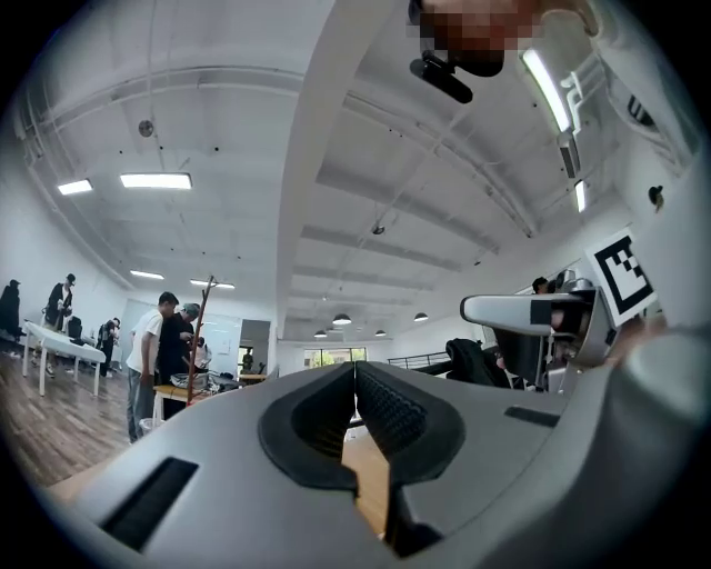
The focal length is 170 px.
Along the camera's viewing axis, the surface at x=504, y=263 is 4793 mm out.
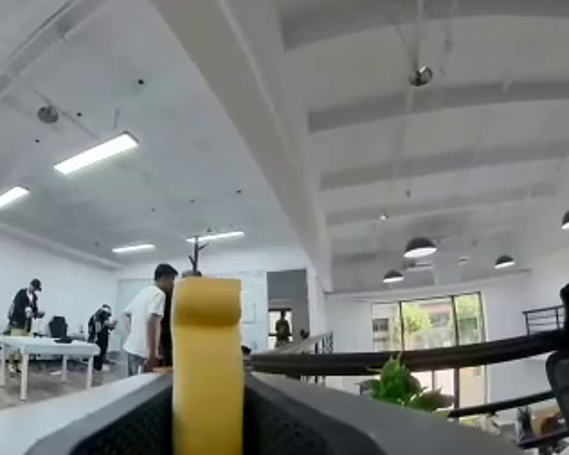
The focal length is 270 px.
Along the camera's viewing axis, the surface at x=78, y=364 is 4662 mm out.
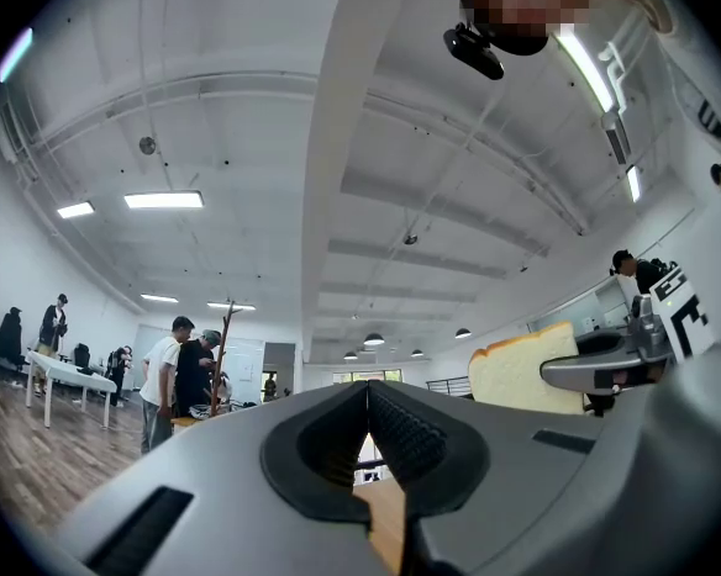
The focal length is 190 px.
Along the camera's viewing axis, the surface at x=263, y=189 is 2604 mm out.
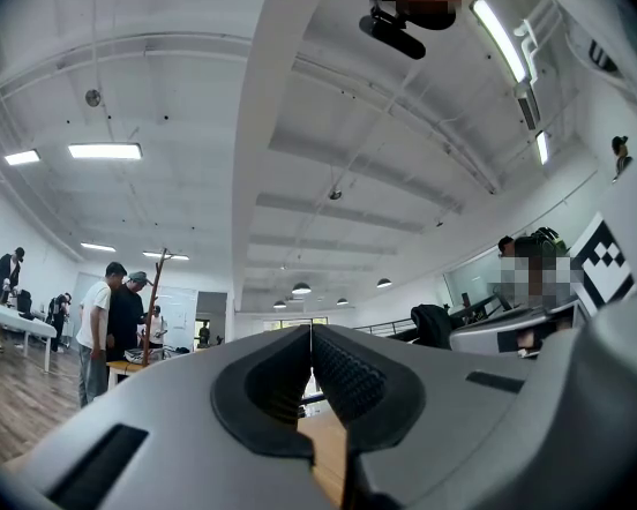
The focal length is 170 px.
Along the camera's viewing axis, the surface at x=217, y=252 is 5505 mm out.
